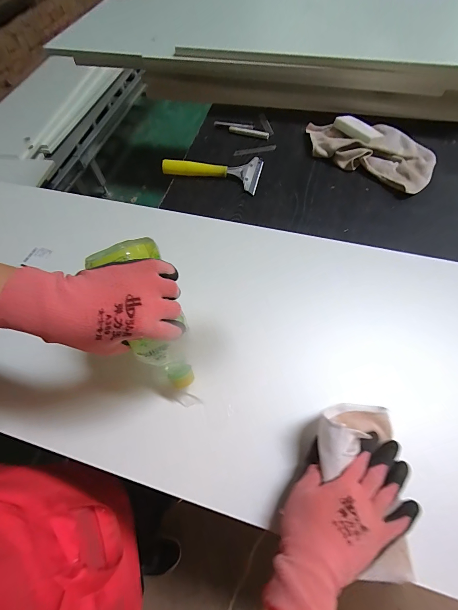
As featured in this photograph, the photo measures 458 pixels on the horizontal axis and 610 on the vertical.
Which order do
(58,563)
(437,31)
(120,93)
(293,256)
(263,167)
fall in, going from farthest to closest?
1. (120,93)
2. (437,31)
3. (263,167)
4. (293,256)
5. (58,563)

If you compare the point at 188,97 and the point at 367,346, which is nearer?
the point at 367,346

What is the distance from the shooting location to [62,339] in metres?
0.24

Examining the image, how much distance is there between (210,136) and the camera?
702 mm

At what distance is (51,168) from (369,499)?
1593 mm

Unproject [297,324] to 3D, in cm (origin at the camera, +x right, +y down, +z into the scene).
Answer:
(14.6, 4.0, 62.1)

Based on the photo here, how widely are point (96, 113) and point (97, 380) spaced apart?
173.3 cm

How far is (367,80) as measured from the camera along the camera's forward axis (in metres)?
0.69

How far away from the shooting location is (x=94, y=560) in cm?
39.0

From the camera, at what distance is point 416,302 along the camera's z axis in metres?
0.54

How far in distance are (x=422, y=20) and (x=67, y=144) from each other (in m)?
1.79

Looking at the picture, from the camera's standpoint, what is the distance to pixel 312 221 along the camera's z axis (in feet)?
1.85

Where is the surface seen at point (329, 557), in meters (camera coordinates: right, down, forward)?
(0.089, 0.223, 0.269)

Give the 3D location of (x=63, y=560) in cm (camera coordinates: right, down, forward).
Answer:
(-19.9, 30.6, 35.5)

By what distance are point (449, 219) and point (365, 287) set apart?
20.9cm

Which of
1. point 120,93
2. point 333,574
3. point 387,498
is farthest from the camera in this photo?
point 120,93

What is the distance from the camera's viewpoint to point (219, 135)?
70.5 centimetres

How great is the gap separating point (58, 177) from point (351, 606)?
1.99 m

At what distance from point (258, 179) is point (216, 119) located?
25.3 cm

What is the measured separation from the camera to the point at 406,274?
1.701 ft

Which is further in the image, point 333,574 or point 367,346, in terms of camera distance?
point 367,346

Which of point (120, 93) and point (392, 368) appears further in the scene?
point (120, 93)

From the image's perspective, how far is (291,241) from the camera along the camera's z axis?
0.54 m
